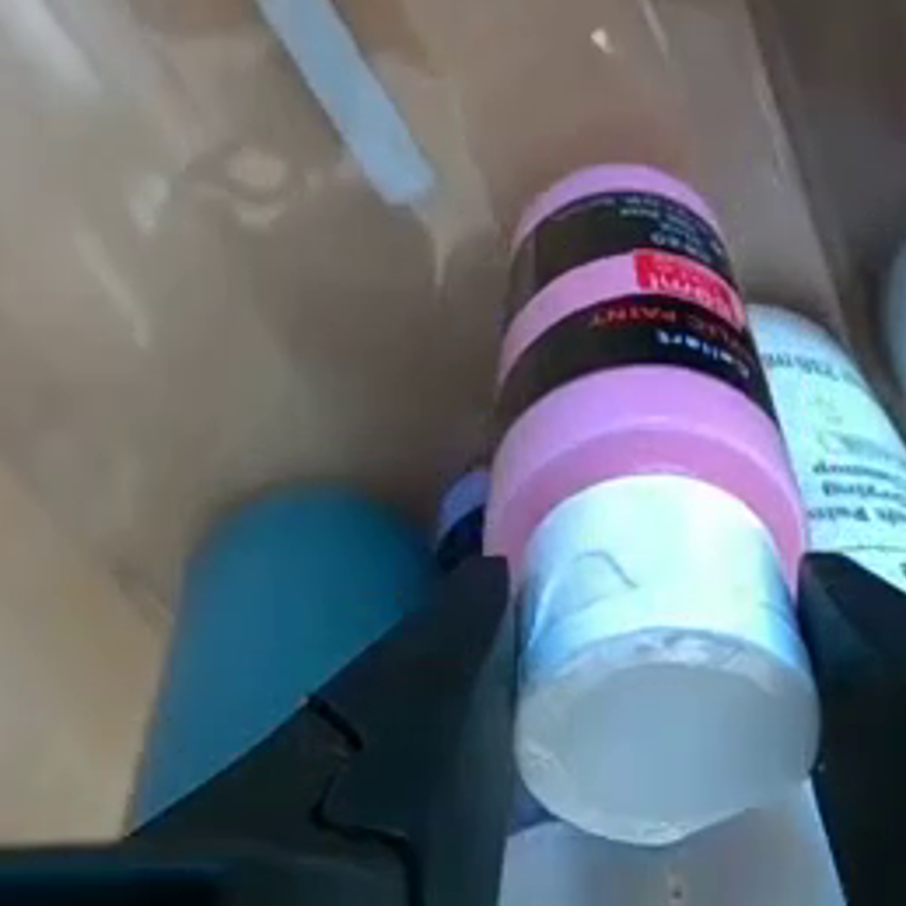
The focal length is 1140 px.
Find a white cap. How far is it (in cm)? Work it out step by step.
Location: (666, 697)
Endpoints: (666, 477), (666, 841)
Span in pixels = 841 - 477 = 364 px
Physical span ≈ 3.2 cm
Distance from the camera = focal length × physical span / span in pixels = 1140 × 3.2 / 364 = 10.0 cm
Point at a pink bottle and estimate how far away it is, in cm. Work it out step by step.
Location: (641, 519)
Endpoints: (489, 513), (799, 493)
Span in pixels = √((799 - 489)² + (513 - 493)²) = 311 px
Physical span ≈ 3.0 cm
Distance from the camera = focal length × physical span / span in pixels = 1140 × 3.0 / 311 = 11.0 cm
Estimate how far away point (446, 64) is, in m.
0.174
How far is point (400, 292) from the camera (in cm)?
19.3
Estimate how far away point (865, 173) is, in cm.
18.3
